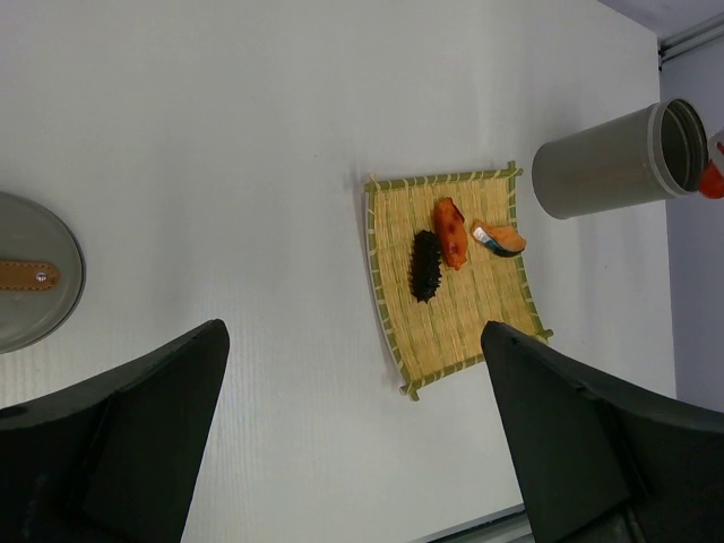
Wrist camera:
> My fingers vs the round grey lid at [34, 236]: how far apart, left to right, in centimetres? Leave out the unit. Use signs: + is left.
+21.9
> Is the food at [448, 217] leftwards compared to the claw? True or false?
false
> Along the approach direction, how far is the round grey lid at [34, 236] past the fingertips, in centimetres? Leave out the unit.
12.6
> How far should I advance the hand so its fingertips are level with the food at [448, 217], in centimetres? Leave out the unit.
26.5
